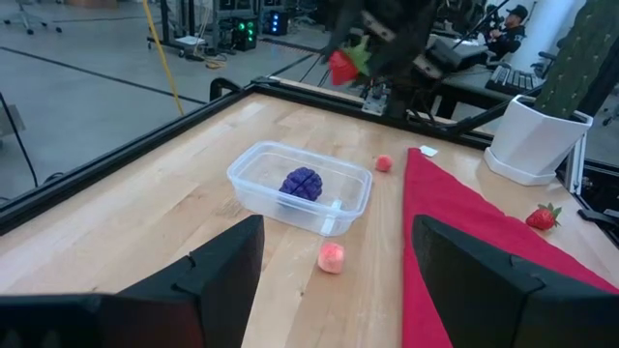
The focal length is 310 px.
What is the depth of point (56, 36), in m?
3.954
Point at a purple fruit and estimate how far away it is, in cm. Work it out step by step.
Position in the image: (302, 184)
Edge pixels: (286, 177), (321, 188)
Size in pixels = √((321 - 286)² + (188 - 177)²) = 37 px
True size ≈ 4.8 cm
Depth = focal length × true size / size in pixels = 310 × 4.8 / 37 = 40.2 cm
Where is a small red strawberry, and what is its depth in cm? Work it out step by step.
Position in the image: (540, 220)
Edge pixels: (540, 229), (548, 204)
Size in pixels = √((548 - 540)² + (229 - 204)²) = 26 px
True size ≈ 4.2 cm
Depth = focal length × true size / size in pixels = 310 × 4.2 / 26 = 50.1 cm
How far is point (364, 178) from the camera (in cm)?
42.9
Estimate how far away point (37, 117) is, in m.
2.267
